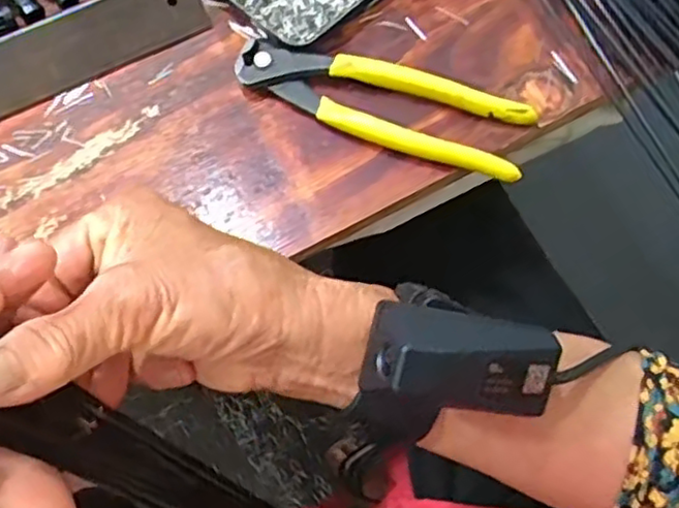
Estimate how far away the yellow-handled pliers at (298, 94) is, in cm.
38.6
